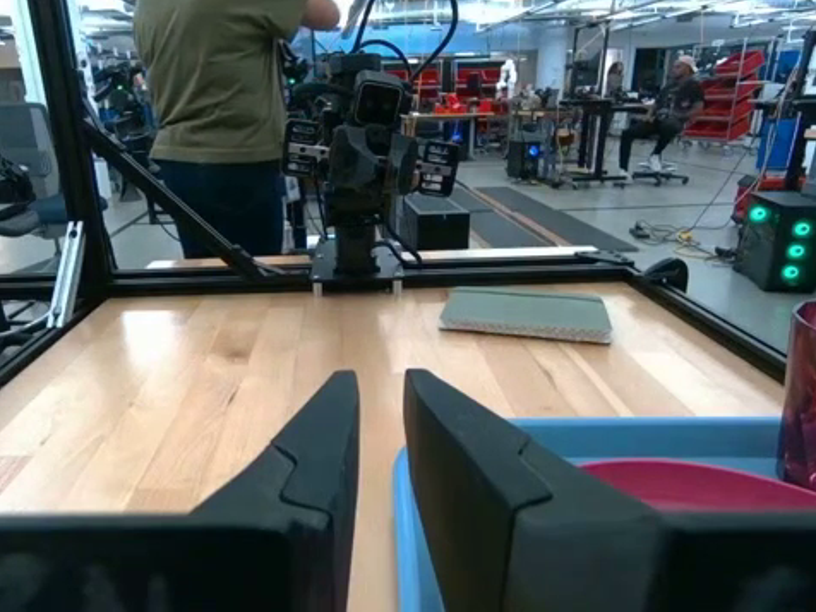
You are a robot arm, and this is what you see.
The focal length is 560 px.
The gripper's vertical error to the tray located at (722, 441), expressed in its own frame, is 16.6 centimeters down.
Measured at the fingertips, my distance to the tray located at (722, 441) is 37.5 centimeters.
